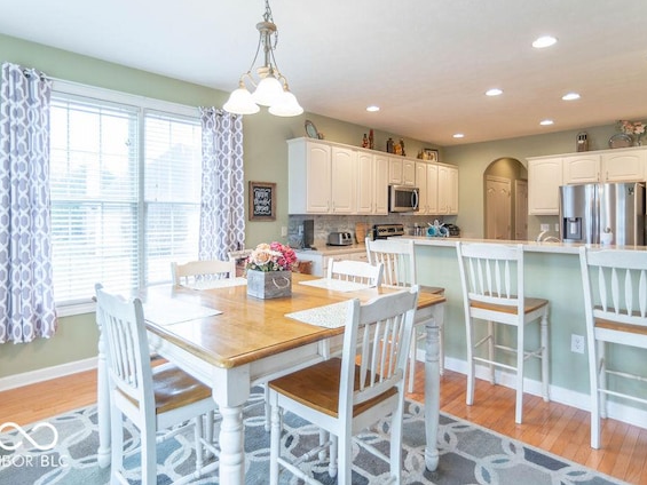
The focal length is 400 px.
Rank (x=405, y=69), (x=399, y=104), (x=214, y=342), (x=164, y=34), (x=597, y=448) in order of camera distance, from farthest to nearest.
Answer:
(x=399, y=104), (x=405, y=69), (x=164, y=34), (x=597, y=448), (x=214, y=342)

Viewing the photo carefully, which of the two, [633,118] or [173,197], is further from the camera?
[633,118]

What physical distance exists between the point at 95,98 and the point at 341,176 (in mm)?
2740

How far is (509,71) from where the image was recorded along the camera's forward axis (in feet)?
11.5

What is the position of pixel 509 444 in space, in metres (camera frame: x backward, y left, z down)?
(-2.18, -1.03, 1.12)

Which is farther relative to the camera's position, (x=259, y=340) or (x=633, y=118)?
(x=633, y=118)

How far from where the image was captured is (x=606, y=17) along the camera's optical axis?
2.55 metres

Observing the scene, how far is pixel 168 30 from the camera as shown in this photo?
2.81 metres

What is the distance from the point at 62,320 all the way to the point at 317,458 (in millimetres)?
2441

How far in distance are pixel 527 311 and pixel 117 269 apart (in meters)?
3.28

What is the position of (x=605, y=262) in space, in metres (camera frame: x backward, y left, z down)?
(-2.04, -1.47, 0.10)

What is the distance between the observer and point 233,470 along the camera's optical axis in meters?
1.24

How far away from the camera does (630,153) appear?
500 cm

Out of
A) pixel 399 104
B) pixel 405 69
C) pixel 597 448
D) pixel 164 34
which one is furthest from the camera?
pixel 399 104

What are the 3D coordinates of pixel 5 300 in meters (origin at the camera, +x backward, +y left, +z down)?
(-2.88, 2.28, 0.41)

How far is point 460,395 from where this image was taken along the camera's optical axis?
2833 mm

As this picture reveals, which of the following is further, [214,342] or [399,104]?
[399,104]

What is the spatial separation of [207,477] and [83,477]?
0.61 metres

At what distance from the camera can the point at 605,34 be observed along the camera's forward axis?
110 inches

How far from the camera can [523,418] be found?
2.49 m

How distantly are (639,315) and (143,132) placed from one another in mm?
3945

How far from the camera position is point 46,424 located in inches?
96.3

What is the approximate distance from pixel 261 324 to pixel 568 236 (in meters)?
5.06
